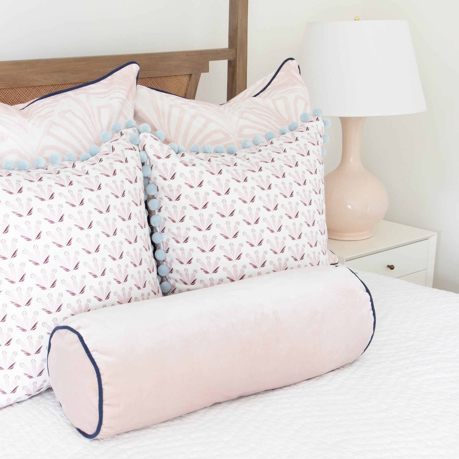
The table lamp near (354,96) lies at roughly 2.59 metres from the camera.
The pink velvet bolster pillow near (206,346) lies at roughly 1.64 metres from the camera.
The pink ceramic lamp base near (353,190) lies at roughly 2.79 metres from the camera.
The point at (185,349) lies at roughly 1.62 metres from the camera.
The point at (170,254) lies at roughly 1.91 metres from the camera.
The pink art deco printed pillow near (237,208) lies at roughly 1.90 metres from the camera.
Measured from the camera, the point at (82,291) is 1.72 metres away.
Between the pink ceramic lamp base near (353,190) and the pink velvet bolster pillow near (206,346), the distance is 1.30 metres.
